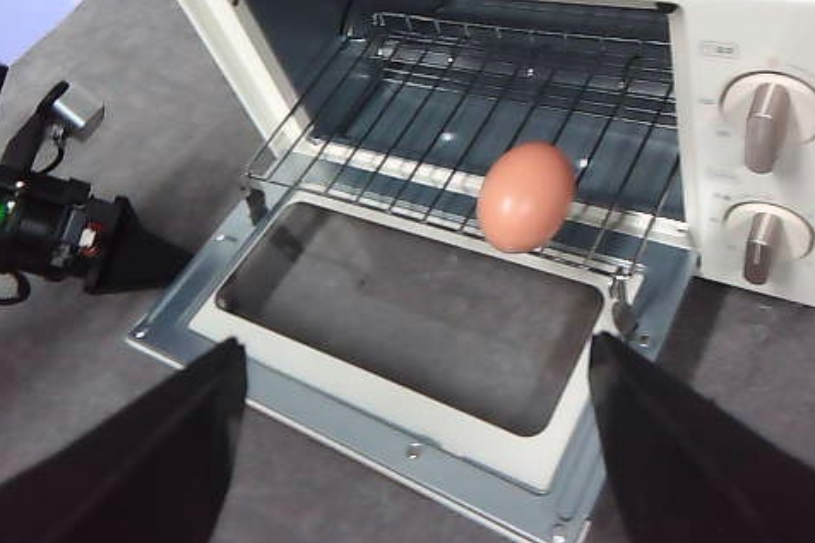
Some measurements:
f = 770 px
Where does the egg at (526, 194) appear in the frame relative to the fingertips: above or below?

The egg at (526, 194) appears above the fingertips in the frame.

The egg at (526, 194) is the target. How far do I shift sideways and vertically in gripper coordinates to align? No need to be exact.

The in-plane displacement from the gripper axis to the egg at (526, 194) amounts to 5 cm to the right and 7 cm down.

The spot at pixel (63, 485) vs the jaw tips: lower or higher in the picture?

The spot at pixel (63, 485) is lower in the picture.

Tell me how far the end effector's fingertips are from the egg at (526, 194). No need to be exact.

The distance separating the egg at (526, 194) from the fingertips is 25 cm.

